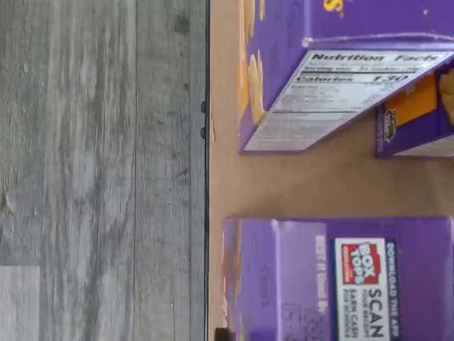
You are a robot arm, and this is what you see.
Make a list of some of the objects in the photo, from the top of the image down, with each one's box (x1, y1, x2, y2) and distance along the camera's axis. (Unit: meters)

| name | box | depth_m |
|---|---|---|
| purple cracker box | [238, 0, 454, 152] | 0.128 |
| purple cracker box | [376, 63, 454, 158] | 0.252 |
| purple cracker box | [223, 217, 454, 341] | 0.104 |

